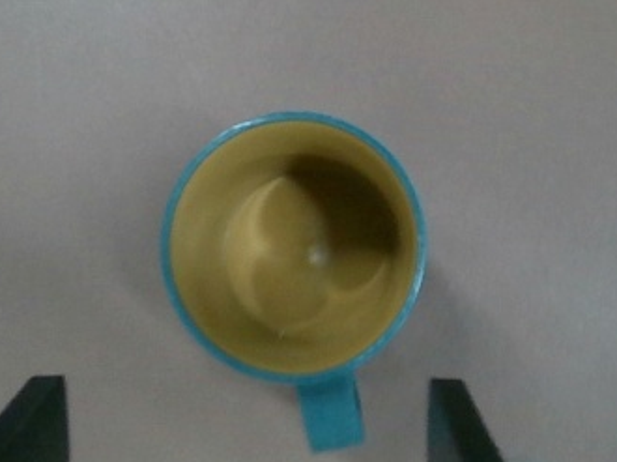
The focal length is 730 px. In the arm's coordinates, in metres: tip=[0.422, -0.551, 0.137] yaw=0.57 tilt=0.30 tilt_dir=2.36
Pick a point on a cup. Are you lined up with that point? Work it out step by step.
Cup: pixel (292, 231)
Where the gripper would land: (293, 374)
Gap right in the image ~ 0.001 m
Gap up in the image ~ 0.060 m
Image right, in the arm's axes = (cos(yaw), sin(yaw)) = (cos(0.57), sin(0.57)) = (0.842, 0.540)
Image up, in the arm's axes = (-sin(yaw), cos(yaw)) = (-0.540, 0.842)
Move = gap right * image right + gap up * image up = 0.001 * (0.842, 0.540) + 0.060 * (-0.540, 0.842) = (-0.032, 0.051) m
New position = tip + move = (0.422, -0.551) + (-0.032, 0.051) = (0.390, -0.500) m
Length of the move = sqrt((-0.032)**2 + 0.051**2) = 0.060 m
Lined up (within 0.02 m)? 0.060 >= 0.02, so no
